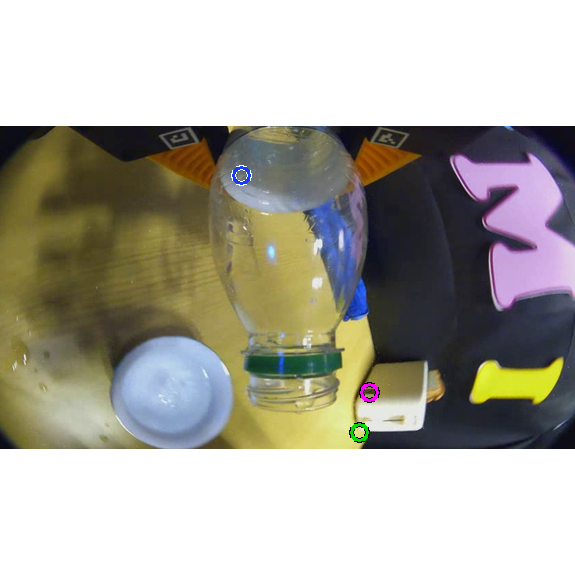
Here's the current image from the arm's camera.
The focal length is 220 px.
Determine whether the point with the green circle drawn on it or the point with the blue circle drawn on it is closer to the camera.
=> The point with the blue circle drawn on it
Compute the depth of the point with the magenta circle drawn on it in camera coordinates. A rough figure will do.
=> ~43 cm
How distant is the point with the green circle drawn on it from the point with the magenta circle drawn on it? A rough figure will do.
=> ~14 cm
